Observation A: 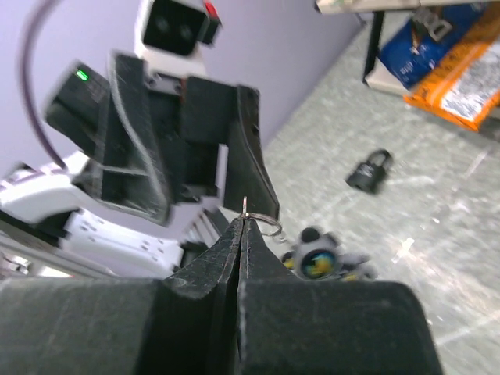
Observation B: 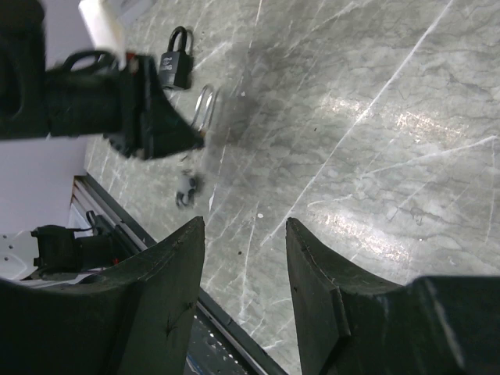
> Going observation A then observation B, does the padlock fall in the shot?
no
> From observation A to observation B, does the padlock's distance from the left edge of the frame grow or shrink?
shrink
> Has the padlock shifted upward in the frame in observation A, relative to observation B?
no
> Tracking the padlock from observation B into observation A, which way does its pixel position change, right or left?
right
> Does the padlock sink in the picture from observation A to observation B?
no
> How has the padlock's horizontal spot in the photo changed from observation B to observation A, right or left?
right
